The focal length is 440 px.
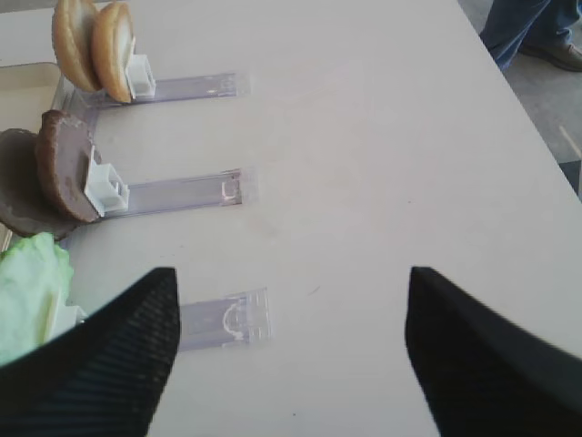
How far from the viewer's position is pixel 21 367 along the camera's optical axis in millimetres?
72

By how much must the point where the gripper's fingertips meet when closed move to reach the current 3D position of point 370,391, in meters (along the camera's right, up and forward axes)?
(0.052, -0.100, 0.177)

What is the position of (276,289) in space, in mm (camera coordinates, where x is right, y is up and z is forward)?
(-13, -66, 347)

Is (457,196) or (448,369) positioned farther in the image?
(457,196)

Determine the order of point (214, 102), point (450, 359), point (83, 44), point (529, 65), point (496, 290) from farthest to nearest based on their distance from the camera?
point (529, 65) → point (214, 102) → point (83, 44) → point (496, 290) → point (450, 359)

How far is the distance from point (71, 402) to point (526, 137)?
45.9 centimetres

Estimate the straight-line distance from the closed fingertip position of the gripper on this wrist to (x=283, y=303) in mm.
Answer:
223

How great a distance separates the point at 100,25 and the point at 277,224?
0.821 ft

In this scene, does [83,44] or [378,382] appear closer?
[378,382]

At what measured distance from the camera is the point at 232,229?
382 millimetres

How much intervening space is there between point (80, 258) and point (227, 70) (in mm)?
265

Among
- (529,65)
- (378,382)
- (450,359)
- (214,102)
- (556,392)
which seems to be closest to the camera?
(556,392)

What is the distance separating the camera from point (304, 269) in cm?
35.7

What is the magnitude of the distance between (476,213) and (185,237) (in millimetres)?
250

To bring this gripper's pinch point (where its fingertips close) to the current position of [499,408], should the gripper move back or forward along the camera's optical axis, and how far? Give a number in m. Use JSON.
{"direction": "back", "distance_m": 0.049}

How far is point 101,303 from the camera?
1.132 feet

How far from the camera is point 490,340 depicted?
81 mm

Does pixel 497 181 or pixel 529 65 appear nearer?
pixel 497 181

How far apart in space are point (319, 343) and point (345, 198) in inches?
5.25

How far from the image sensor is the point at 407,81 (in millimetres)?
491

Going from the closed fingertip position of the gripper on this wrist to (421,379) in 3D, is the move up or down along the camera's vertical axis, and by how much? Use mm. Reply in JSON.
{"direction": "down", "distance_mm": 19}

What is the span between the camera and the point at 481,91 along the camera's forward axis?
1.560 ft

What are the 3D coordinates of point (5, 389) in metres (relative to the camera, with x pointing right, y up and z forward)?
(-0.042, -0.027, 0.065)

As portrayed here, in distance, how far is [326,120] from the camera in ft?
1.50

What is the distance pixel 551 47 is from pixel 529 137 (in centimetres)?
163.3

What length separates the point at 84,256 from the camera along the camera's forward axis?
37.1 cm

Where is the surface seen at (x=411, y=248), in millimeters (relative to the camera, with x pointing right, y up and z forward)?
(97, -36, 364)
